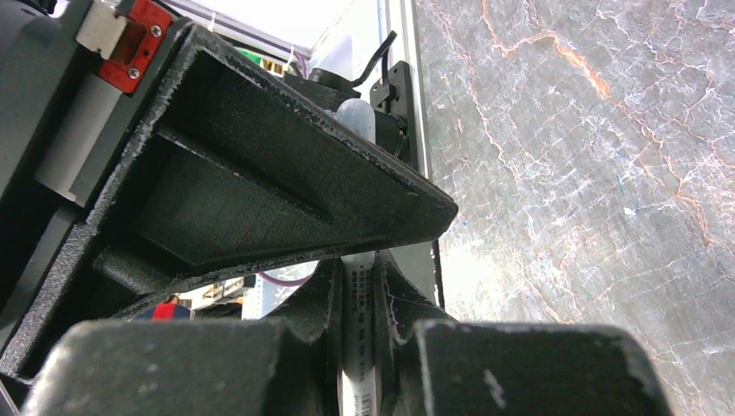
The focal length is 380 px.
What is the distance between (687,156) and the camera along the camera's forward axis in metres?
0.21

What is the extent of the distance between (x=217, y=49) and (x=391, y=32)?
403 millimetres

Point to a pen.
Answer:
(358, 338)

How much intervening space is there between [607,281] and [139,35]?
26.1cm

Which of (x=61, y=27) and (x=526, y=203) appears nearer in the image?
(x=61, y=27)

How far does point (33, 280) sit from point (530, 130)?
30.0 cm

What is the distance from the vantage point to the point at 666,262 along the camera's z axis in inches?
8.12

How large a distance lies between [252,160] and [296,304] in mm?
37

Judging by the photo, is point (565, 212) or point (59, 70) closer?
point (59, 70)

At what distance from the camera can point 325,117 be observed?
0.304 ft

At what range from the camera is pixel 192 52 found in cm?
7.7

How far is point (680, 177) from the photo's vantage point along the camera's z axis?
20.7 cm

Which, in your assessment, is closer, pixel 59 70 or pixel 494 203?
pixel 59 70

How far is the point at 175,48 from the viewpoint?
7.7cm

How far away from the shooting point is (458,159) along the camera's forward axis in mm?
350

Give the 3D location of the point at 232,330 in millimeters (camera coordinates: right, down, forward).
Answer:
(-12, 11, 34)

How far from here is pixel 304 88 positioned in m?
0.33

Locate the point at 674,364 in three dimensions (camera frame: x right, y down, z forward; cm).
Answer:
(16.3, 8.2, 19.6)
